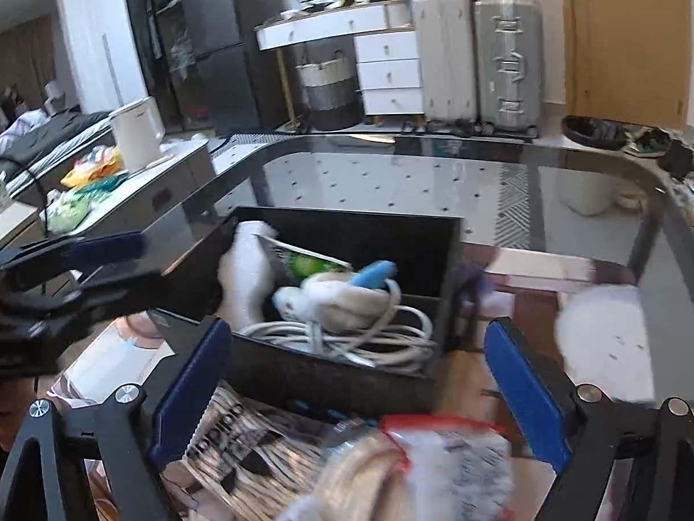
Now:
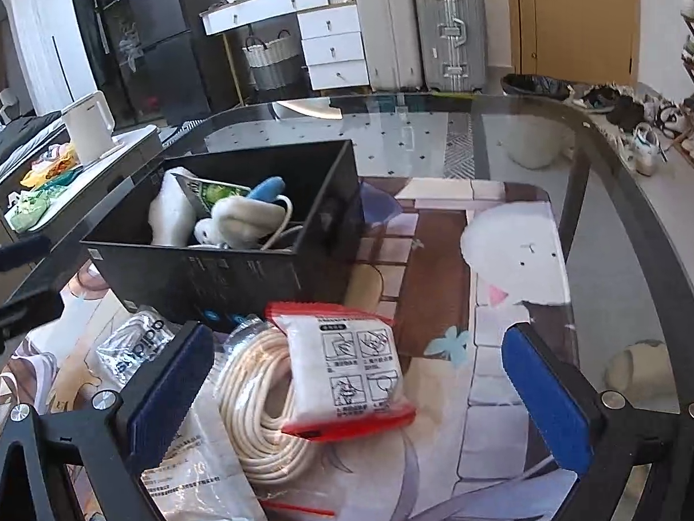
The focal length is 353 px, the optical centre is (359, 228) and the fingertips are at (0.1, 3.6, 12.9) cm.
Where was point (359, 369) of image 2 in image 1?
[479, 488]
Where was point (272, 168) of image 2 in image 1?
[367, 238]
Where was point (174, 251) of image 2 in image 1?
[272, 348]
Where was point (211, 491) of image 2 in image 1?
out of view
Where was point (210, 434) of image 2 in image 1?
out of view
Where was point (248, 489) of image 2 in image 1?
out of view
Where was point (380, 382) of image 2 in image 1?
[496, 497]
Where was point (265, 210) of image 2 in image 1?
[374, 300]
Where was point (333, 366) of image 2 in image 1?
[456, 487]
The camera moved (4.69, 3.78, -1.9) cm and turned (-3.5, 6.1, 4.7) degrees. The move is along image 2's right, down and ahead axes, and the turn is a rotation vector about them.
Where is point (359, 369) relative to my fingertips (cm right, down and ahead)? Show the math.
Match in image 1: (479, 488)
Lens distortion: too large to triangulate
Depth ≈ 14.5 cm
Right of the camera ≈ 0.0 cm
Down from the camera ≈ 6.2 cm
From the fingertips = (right, down, depth) - fingertips = (0.0, 6.2, 14.5) - (0.1, 3.6, 12.9) = (-0.1, 2.6, 1.6) cm
Would closing now pinch that exact spot? no
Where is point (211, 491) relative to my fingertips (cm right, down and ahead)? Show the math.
Match in image 1: out of view, so can't triangulate
Depth ≈ 11.5 cm
Right of the camera ≈ -6.7 cm
Down from the camera ≈ 11.9 cm
From the fingertips = (right, down, depth) - fingertips = (-6.7, 11.9, 11.5) - (0.1, 3.6, 12.9) = (-6.8, 8.3, -1.4) cm
Would closing now pinch that exact spot? no
